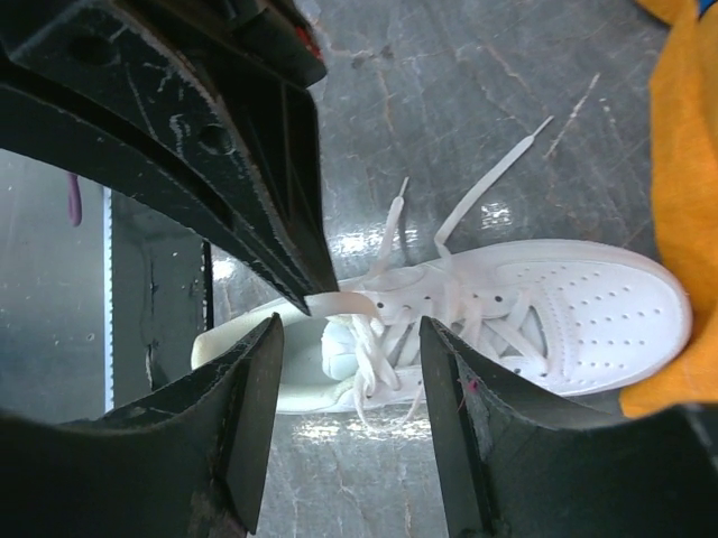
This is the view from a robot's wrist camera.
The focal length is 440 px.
Prompt: With the surface at (20, 462) as zero, what's the depth of the surface at (545, 77) (centimetres)?
Response: The additional distance from the camera to the surface at (545, 77), beyond the surface at (20, 462), is 27.5 centimeters.

Prompt: Would you say the surface at (91, 114) lies more than 20 centimeters from where the camera is? (yes/no)
Response: no

Prompt: How do the surface at (68, 140) and the surface at (187, 322) compare, which is closer to the camera?
Response: In the depth comparison of the surface at (68, 140) and the surface at (187, 322), the closer one is the surface at (68, 140).

Prompt: Is the surface at (73, 371) more remote from the camera than the surface at (148, 169)? (yes/no)
Response: yes

